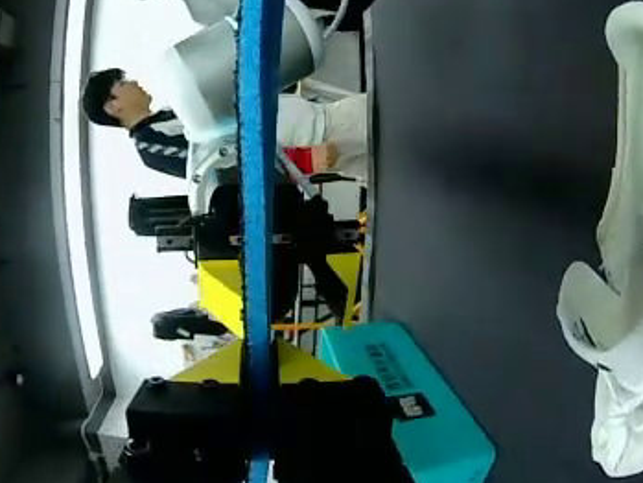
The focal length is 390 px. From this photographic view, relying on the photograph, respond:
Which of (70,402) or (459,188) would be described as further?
(70,402)

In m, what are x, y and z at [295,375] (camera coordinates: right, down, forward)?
(-0.006, 0.034, 0.095)

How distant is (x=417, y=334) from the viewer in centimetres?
67.4

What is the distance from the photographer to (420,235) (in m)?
0.66

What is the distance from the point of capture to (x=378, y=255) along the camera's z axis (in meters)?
0.89

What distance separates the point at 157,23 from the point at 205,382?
3430 mm

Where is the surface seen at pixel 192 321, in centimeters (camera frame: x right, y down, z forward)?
(-88.3, 57.9, 258.8)

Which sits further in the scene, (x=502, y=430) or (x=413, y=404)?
(x=413, y=404)

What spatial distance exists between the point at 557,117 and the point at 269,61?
1.139ft

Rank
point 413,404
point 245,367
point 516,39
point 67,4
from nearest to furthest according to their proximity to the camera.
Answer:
point 245,367, point 516,39, point 413,404, point 67,4

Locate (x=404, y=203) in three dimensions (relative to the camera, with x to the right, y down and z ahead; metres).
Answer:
(0.159, -0.069, 0.731)

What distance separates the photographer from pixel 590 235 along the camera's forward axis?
0.934 ft

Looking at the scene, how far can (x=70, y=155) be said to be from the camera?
258.1cm

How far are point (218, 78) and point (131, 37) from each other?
316.2 centimetres

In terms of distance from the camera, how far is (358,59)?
3004 mm

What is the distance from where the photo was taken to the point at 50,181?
252.6cm

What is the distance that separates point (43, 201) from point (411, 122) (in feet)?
9.98

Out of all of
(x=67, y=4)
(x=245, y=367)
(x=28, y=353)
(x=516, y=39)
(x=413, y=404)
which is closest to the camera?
(x=245, y=367)

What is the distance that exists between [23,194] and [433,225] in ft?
10.56

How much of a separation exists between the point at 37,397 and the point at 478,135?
418.7 cm

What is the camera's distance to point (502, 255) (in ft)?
1.40

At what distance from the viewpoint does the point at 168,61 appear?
32.3 centimetres

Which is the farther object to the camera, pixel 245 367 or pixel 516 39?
pixel 516 39
